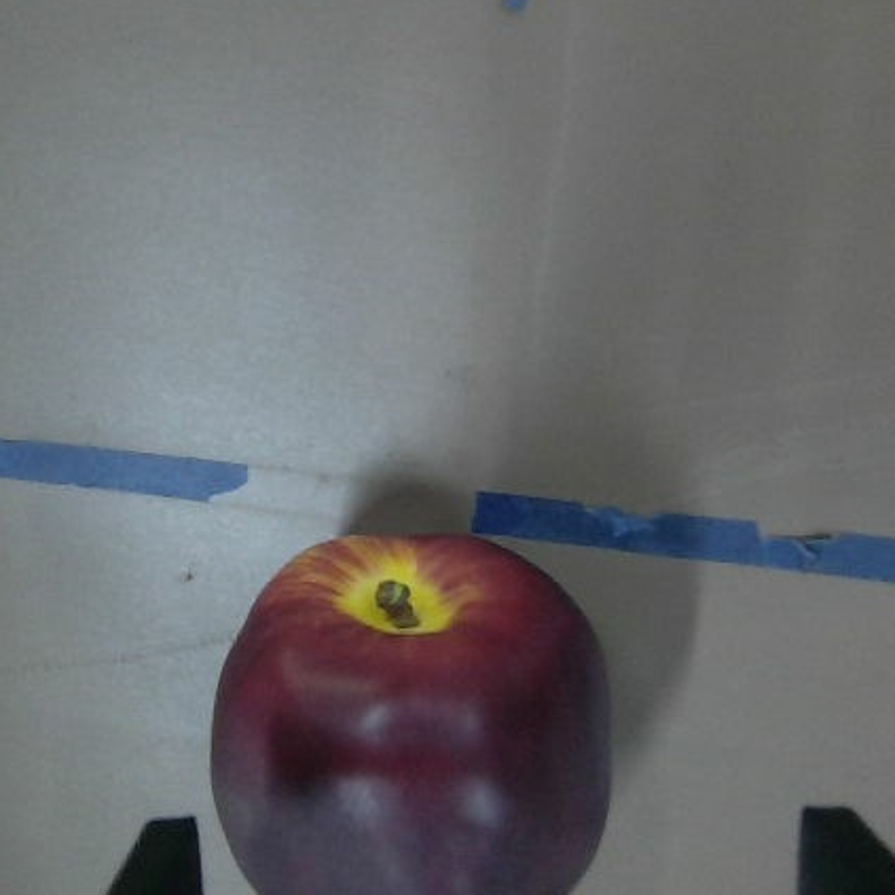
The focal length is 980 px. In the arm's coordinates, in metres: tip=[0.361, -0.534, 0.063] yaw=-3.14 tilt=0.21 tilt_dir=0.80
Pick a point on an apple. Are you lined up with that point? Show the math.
Apple: pixel (409, 739)
Spot straight below the gripper: (493, 834)
Gap right in the image ≈ -0.014 m
Gap up in the image ≈ 0.017 m
Image right, in the arm's axes = (cos(yaw), sin(yaw)) = (cos(-3.14), sin(-3.14)) = (-1.000, -0.002)
Image up, in the arm's axes = (-sin(yaw), cos(yaw)) = (0.002, -1.000)
Move = gap right * image right + gap up * image up = -0.014 * (-1.000, -0.002) + 0.017 * (0.002, -1.000) = (0.014, -0.017) m
New position = tip + move = (0.361, -0.534) + (0.014, -0.017) = (0.375, -0.551) m
Distance to move = sqrt(0.014^2 + (-0.017)^2) = 0.022 m
Lined up (within 0.02 m)? 0.022 >= 0.02, so no
